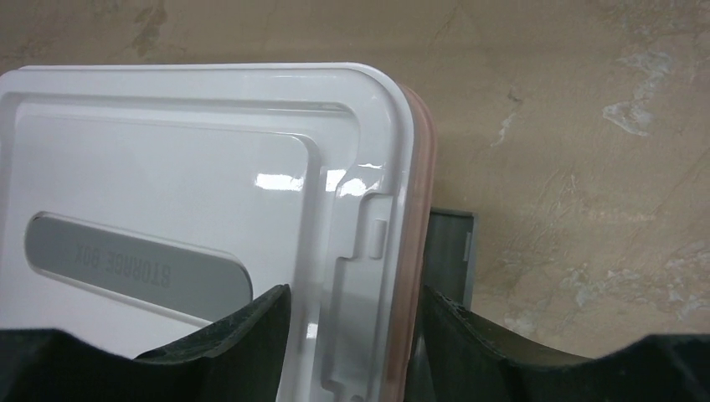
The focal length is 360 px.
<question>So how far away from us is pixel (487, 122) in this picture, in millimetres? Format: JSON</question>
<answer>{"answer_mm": 283}</answer>
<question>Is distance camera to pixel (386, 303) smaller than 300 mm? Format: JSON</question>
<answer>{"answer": true}</answer>
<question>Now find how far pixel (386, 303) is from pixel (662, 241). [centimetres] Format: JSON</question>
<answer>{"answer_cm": 23.0}</answer>
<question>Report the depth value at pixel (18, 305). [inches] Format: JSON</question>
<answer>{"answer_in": 8.6}</answer>
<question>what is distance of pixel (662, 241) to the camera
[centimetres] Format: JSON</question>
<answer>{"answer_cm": 24.5}</answer>
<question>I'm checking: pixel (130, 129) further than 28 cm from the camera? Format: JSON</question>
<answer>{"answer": false}</answer>
